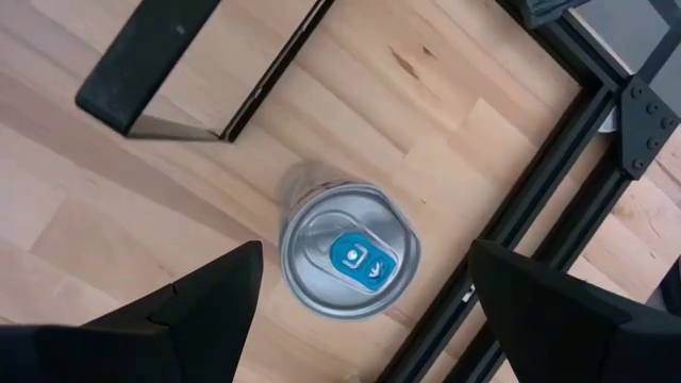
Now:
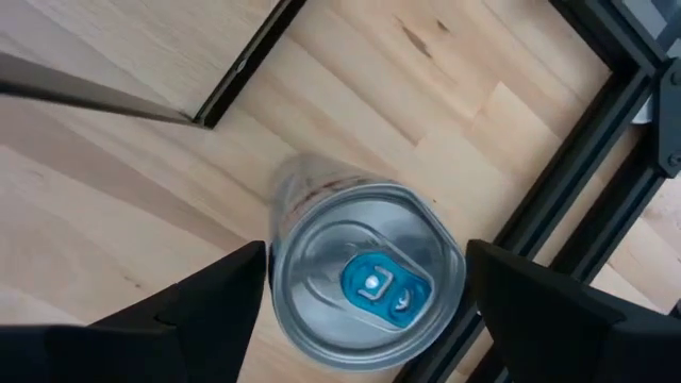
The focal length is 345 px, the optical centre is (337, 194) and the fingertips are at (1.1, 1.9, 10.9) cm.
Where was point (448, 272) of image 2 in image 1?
[409, 251]
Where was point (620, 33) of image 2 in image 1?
[584, 55]
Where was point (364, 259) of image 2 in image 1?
[347, 238]
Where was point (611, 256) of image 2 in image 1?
[584, 249]
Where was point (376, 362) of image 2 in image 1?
[355, 315]
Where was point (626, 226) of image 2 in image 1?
[597, 222]
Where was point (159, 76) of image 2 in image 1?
[195, 104]
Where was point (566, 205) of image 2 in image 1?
[540, 205]
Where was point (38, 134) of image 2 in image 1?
[94, 149]
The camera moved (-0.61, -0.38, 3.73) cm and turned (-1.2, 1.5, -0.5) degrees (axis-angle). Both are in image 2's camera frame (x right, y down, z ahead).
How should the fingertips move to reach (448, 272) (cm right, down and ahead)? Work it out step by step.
In image 1: (409, 251)
Lens distortion: small
Corrected for the turn = (409, 251) rotated by (1.2, -1.5, 0.5) degrees = (399, 244)
Disparity in x = 399 − 448 = -49 px
Pixels from centre = 399 − 337 = 62 px
Depth = (focal length × move right − pixels from centre × move ahead) / disparity = (345 × (-0.61) − 62 × 3.73) / (-49) = (-210.45 − 231.26) / (-49) = -441.71 / (-49) = 9.0 cm
Right of the camera = (x − centre x) × depth / focal length = (448 − 337) × 9.0 / 345 = 2.9 cm
Down from the camera = (y − centre y) × depth / focal length = (272 − 194) × 9.0 / 345 = 2.0 cm
From the fingertips = (right, down, depth) − fingertips = (2.9, 2.0, 9.0) − (1.1, 1.9, 10.9) = (1.8, 0.1, -1.9) cm
Between the fingers? yes
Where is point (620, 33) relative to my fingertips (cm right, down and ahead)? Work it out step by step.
In image 1: (584, 55)
Lens distortion: small
Corrected for the turn = (584, 55) rotated by (1.2, -1.5, 0.5) degrees = (574, 51)
Disparity in x = 574 − 620 = -46 px
Pixels from centre = 574 − 337 = 237 px
Depth = (focal length × move right − pixels from centre × move ahead) / disparity = (345 × (-0.61) − 237 × 3.73) / (-46) = (-210.45 − 884.01) / (-46) = -1094.46 / (-46) = 23.8 cm
Right of the camera ≈ 19.8 cm
Down from the camera ≈ -11.2 cm
From the fingertips = (right, down, depth) − fingertips = (19.8, -11.2, 23.8) − (1.1, 1.9, 10.9) = (18.7, -13.1, 12.9) cm
Between the fingers? no
